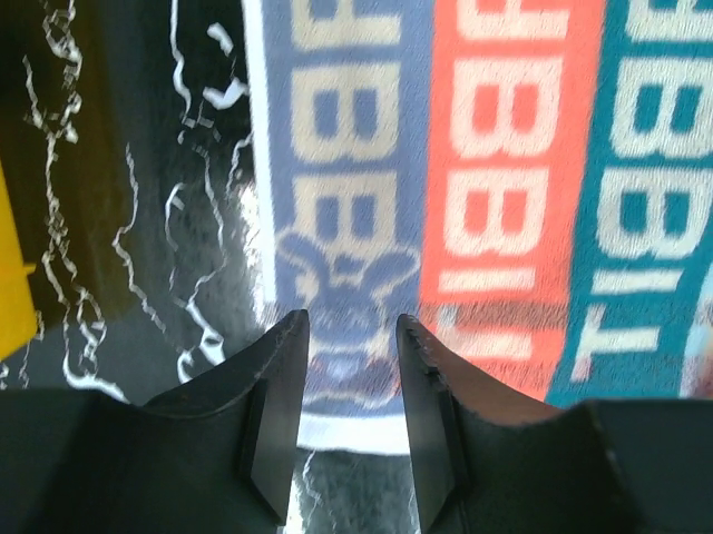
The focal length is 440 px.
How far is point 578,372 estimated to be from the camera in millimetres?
190

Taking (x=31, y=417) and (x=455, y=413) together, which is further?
(x=455, y=413)

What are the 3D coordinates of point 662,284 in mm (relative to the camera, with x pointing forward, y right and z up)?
(179, 126, -5)

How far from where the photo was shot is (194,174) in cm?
17.9

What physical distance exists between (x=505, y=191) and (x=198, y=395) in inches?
5.45

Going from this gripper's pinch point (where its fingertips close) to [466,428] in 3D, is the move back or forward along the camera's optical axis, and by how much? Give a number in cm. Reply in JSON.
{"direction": "back", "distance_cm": 9.0}

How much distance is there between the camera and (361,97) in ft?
0.546

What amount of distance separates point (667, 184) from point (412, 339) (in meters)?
0.130

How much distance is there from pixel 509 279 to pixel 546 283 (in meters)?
0.015

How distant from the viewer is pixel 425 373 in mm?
94

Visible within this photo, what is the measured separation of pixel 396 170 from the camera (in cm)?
17.2

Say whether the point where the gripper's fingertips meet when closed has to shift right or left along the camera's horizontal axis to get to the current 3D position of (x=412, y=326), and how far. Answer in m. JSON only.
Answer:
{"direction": "right", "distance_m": 0.018}

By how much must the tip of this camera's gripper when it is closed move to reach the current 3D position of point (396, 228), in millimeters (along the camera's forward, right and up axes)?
(28, 17, 37)

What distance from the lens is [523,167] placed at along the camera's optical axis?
16.9 cm

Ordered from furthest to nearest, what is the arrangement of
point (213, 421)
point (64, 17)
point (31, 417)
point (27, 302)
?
point (27, 302), point (64, 17), point (213, 421), point (31, 417)

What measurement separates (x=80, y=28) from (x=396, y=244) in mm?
148

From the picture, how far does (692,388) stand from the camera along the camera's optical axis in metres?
0.195

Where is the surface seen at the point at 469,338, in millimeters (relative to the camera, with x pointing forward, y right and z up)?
(188, 48, -29)

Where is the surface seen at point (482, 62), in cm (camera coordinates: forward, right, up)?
(16.0, 4.6, 7.7)

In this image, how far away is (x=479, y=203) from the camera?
0.173m

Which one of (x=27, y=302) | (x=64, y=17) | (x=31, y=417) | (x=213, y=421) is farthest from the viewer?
(x=27, y=302)

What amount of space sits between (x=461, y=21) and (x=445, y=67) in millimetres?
17

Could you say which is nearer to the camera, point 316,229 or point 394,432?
point 316,229

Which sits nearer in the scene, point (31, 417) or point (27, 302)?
point (31, 417)

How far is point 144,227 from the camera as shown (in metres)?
0.185

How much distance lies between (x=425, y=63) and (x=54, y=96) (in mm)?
147

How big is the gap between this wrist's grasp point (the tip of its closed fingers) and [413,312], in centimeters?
4.7
